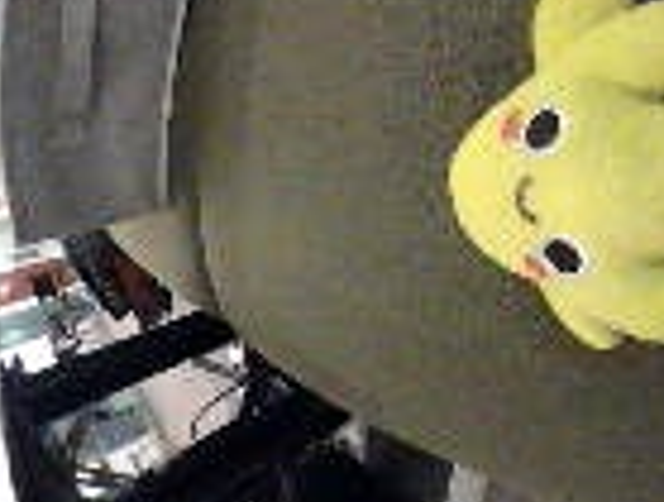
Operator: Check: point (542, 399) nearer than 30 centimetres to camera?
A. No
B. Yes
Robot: B.
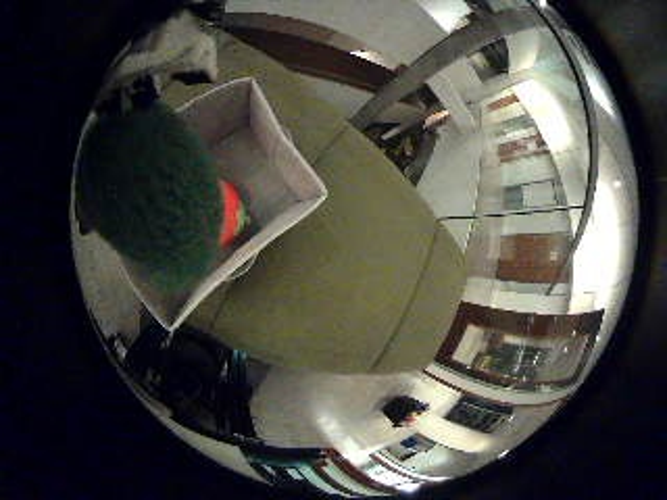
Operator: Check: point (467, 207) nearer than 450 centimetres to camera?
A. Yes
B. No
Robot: A.
